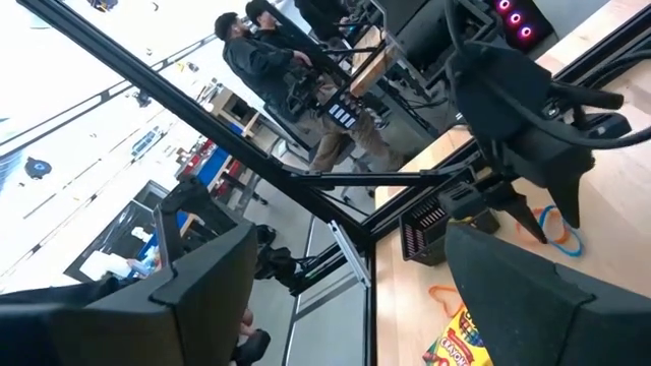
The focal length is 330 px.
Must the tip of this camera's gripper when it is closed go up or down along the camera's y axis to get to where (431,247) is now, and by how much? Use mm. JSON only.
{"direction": "down", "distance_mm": 84}

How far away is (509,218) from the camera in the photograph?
0.481 metres

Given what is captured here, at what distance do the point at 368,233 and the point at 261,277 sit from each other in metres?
0.303

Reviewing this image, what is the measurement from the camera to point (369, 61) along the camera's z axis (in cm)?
184.6

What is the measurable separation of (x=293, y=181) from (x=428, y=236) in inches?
10.87

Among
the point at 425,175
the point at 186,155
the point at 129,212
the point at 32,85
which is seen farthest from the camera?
the point at 186,155

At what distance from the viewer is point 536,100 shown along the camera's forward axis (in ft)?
0.804

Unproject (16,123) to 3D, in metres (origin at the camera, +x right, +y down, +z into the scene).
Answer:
(-2.554, -0.476, 2.718)

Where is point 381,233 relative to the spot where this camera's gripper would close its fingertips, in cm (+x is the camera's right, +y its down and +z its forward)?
(11.5, 9.5, 60.8)

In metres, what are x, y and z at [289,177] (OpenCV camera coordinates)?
(-0.069, -0.007, 0.657)

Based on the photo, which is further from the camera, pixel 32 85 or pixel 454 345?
pixel 32 85

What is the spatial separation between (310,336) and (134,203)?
271.2 centimetres

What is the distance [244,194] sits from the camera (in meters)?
4.604

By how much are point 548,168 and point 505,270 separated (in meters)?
0.227

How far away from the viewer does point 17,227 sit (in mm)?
3202

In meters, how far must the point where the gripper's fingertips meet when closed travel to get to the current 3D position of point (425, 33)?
0.273

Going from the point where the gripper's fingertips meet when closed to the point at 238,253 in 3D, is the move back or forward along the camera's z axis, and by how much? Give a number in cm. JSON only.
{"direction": "back", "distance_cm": 2.2}

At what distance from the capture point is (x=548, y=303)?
65 millimetres

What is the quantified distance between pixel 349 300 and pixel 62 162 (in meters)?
3.390

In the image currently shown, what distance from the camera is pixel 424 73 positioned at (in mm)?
324

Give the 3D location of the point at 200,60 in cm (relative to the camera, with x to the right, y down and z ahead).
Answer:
(-164.5, -160.6, 438.0)

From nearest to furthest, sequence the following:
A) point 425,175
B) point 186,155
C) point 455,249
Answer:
point 455,249, point 425,175, point 186,155

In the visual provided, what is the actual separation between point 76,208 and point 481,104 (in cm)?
428.8

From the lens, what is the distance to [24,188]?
3.274m

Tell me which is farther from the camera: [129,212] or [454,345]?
[129,212]

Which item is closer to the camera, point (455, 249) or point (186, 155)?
point (455, 249)

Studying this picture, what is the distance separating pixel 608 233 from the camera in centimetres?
36.2
